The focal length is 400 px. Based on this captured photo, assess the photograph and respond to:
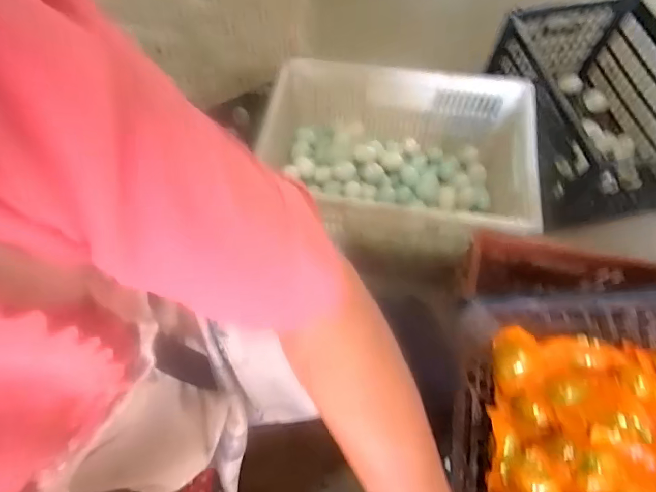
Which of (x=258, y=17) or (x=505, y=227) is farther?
(x=258, y=17)

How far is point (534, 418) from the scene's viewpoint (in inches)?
20.91

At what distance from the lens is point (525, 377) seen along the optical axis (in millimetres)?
551

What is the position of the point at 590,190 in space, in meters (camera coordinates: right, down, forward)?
(0.526, -0.112, 0.797)

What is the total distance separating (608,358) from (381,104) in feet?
1.932

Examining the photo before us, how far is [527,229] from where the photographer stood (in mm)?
614

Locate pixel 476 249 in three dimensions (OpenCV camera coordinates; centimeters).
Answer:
(24.7, 0.5, 66.0)

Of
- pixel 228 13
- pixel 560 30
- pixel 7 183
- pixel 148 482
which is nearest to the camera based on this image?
pixel 7 183

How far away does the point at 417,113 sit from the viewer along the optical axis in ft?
2.732

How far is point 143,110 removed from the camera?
0.480 feet

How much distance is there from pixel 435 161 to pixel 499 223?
12.11 inches

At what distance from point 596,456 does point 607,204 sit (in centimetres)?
66.9

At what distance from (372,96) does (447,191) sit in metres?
0.258

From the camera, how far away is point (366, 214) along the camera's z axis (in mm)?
669

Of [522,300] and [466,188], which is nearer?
[522,300]

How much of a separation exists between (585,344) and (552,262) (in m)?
0.169

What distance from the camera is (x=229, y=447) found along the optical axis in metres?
0.480

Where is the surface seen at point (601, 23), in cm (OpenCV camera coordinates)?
(62.1, -50.5, 90.5)

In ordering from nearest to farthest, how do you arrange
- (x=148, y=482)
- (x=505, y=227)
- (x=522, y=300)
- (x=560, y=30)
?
(x=148, y=482)
(x=522, y=300)
(x=505, y=227)
(x=560, y=30)

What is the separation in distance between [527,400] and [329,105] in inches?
25.07

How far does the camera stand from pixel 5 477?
0.166m

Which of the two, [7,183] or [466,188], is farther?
[466,188]

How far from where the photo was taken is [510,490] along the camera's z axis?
47.3 cm
